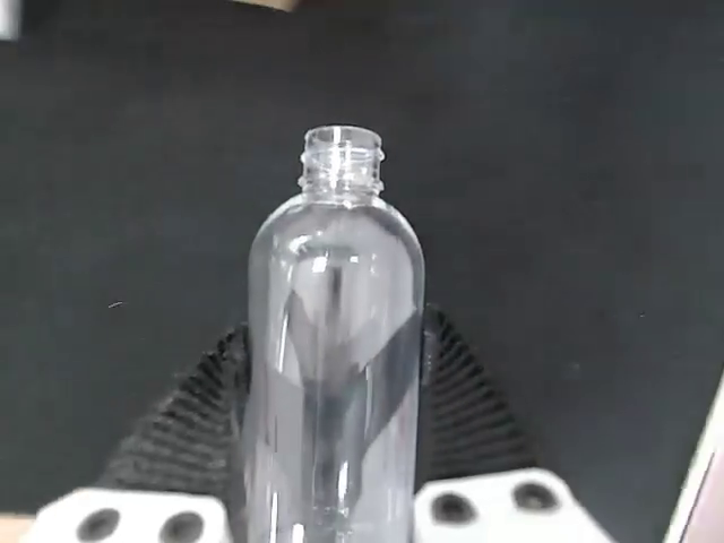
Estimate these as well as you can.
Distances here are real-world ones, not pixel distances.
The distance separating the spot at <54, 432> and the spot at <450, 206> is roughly 16 cm.
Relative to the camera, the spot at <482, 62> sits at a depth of 18 cm.
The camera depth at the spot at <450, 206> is 19 cm.
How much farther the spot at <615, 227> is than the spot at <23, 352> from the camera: 3 cm.
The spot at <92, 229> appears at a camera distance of 17 cm.
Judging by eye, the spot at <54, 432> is 18 cm from the camera.
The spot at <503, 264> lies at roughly 20 cm from the camera.
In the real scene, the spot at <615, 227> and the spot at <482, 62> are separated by 9 cm, point to point.
